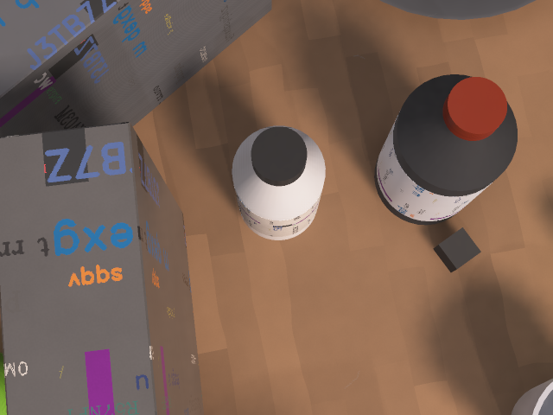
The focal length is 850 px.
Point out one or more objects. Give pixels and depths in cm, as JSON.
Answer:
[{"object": "cube", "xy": [456, 250], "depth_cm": 55.2}]

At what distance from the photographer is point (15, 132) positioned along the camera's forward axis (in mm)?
462

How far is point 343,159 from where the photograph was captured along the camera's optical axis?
584 mm

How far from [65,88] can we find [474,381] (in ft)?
1.040

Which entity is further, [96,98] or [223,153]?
[223,153]

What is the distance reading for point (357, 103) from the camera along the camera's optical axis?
592mm

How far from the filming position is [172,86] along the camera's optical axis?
582 millimetres

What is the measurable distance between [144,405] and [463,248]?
279 mm

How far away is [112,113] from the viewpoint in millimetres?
542

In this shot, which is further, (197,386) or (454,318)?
(454,318)

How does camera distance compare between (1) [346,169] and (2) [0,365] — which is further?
(1) [346,169]

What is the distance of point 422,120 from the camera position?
45.7cm

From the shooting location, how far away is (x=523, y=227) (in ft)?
1.887

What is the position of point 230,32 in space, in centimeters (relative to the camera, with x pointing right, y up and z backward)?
(-3.2, 11.9, -58.0)

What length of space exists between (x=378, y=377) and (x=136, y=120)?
237mm

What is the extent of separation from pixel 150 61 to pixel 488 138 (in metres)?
0.210

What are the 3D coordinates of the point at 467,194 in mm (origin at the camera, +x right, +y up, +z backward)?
(108, 7, -481)

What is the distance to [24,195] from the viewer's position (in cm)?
35.8
